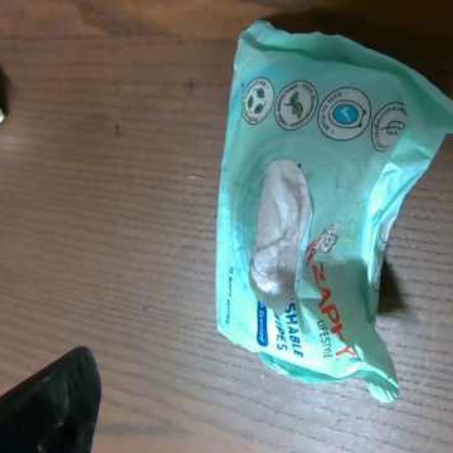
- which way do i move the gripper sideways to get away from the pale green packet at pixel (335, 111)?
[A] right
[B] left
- B
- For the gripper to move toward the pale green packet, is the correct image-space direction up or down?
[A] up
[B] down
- A
